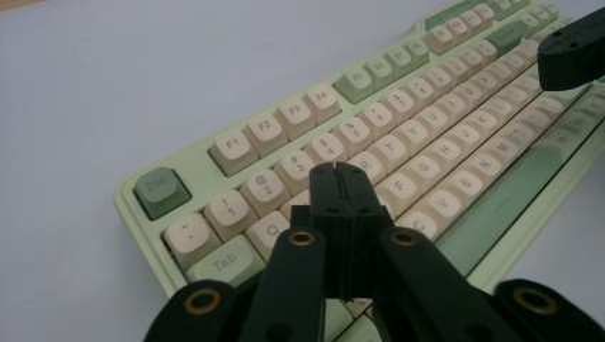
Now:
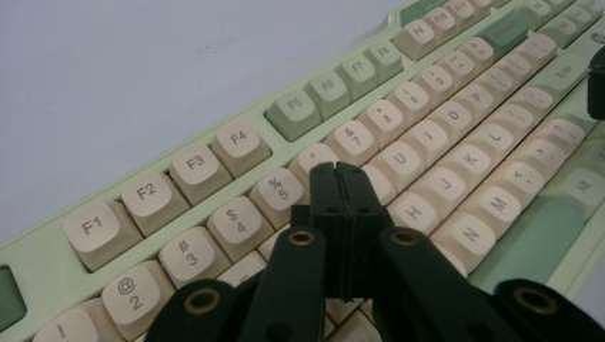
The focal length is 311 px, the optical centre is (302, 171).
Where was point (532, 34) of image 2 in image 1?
[525, 40]
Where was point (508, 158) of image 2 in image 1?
[509, 122]
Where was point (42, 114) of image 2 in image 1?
[148, 87]
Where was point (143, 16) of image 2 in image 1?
[214, 18]
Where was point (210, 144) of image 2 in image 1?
[303, 100]
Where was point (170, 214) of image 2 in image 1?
[280, 143]
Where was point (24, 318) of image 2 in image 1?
[193, 200]
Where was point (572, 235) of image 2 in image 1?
[554, 169]
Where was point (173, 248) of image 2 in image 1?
[288, 160]
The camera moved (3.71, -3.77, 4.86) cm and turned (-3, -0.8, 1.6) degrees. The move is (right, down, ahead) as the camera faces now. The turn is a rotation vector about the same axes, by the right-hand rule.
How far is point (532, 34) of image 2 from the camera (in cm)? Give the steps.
In image 1: (525, 40)
Lens distortion: small
Without the rotation = (525, 40) rotated by (3, 0.8, -1.6) degrees = (533, 12)
Parallax in y = 12 - 34 = -22 px
Pixels from centre = 12 - 171 = -159 px
Depth = (focal length * move down - pixels from centre * move ahead) / parallax = (311 * (-3.77) - (-159) * 4.86) / (-22) = (-1172.47 - (-772.74)) / (-22) = -399.73 / (-22) = 18.2 cm
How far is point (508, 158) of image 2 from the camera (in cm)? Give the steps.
In image 1: (509, 122)
Lens distortion: small
Without the rotation = (509, 122) rotated by (3, 0.8, -1.6) degrees = (516, 99)
Parallax in y = 99 - 158 = -59 px
Pixels from centre = 99 - 171 = -72 px
Depth = (focal length * move down - pixels from centre * move ahead) / parallax = (311 * (-3.77) - (-72) * 4.86) / (-59) = (-1172.47 - (-349.92)) / (-59) = -822.55 / (-59) = 13.9 cm
